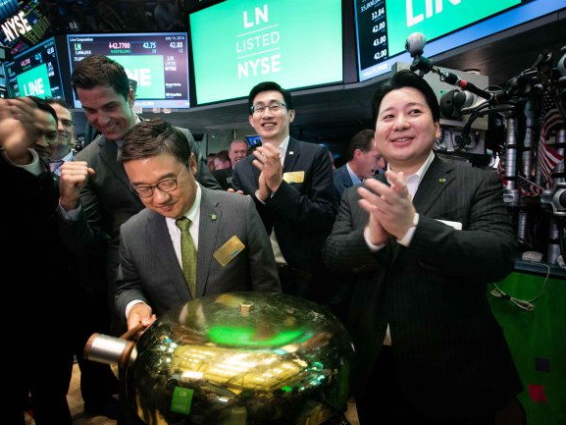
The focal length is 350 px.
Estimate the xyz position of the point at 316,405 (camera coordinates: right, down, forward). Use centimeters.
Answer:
(6, 34, 61)

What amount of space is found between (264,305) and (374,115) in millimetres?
1045

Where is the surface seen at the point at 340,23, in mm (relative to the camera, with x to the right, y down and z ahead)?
(614, -2005, 3706)

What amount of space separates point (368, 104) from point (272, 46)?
1383mm

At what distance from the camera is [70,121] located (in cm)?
293

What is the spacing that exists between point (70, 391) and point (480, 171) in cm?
347

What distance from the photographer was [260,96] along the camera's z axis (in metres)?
2.34

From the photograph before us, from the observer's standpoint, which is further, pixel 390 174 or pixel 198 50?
pixel 198 50

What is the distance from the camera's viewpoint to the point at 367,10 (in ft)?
11.4

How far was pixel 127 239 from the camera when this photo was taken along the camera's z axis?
1.55 m

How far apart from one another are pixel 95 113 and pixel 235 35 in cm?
295

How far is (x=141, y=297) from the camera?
139cm

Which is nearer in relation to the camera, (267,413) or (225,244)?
(267,413)

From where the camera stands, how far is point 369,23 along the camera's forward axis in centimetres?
348

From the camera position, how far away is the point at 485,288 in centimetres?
127

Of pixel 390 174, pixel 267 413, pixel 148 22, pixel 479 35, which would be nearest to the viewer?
pixel 267 413

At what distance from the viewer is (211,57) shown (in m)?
4.72

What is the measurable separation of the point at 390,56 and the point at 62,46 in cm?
527

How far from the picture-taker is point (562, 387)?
1723 millimetres

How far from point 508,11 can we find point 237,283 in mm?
2532

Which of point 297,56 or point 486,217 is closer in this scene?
point 486,217

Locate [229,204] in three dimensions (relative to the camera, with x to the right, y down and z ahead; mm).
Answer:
(-241, -35, 1580)

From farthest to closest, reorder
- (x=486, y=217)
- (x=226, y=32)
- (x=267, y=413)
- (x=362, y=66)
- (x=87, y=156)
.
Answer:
(x=226, y=32), (x=362, y=66), (x=87, y=156), (x=486, y=217), (x=267, y=413)
